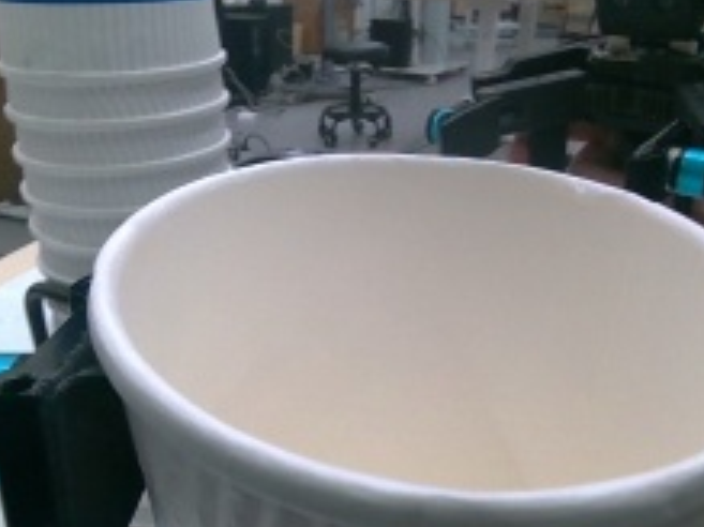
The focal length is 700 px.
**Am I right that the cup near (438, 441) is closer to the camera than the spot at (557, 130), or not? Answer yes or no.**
yes

